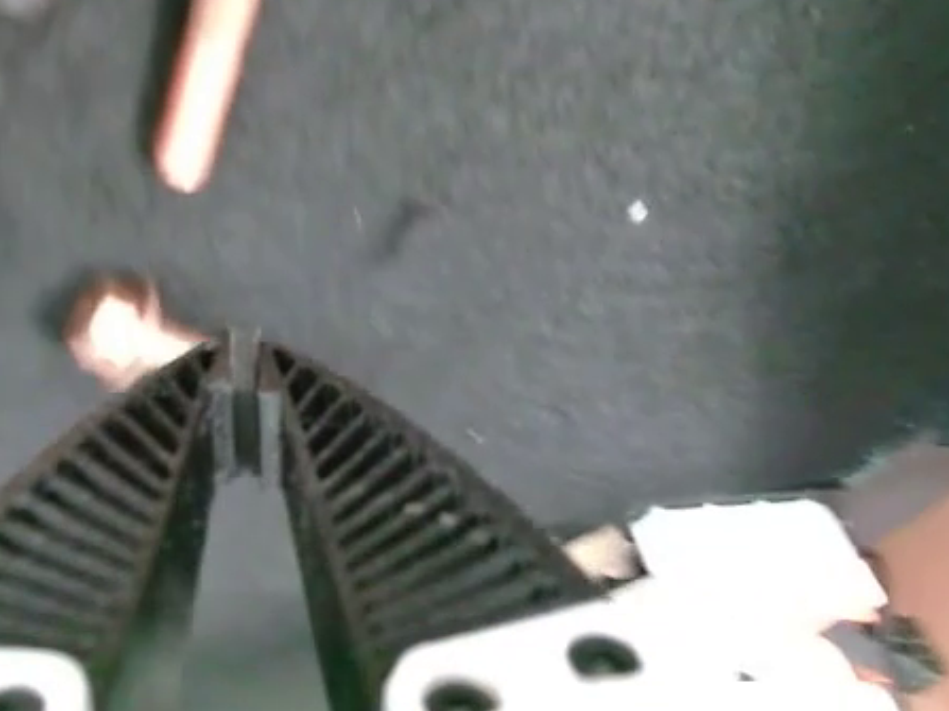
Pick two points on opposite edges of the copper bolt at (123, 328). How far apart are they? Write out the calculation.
Physical size: about 2.1 cm
Opposite edges: (77, 360), (160, 304)
Size in pixels = sqrt((160 - 77)^2 + (360 - 304)^2) = 100 px
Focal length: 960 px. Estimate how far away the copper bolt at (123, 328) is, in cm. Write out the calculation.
Depth = focal length * physical size / size in pixels = 960 * 2.1 / 100 = 20.2 cm
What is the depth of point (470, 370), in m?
0.21
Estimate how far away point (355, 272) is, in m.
0.19
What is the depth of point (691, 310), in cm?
21.5
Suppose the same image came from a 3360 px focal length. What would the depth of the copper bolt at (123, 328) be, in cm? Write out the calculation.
Depth = focal length * physical size / size in pixels = 3360 * 2.1 / 100 = 70.6 cm
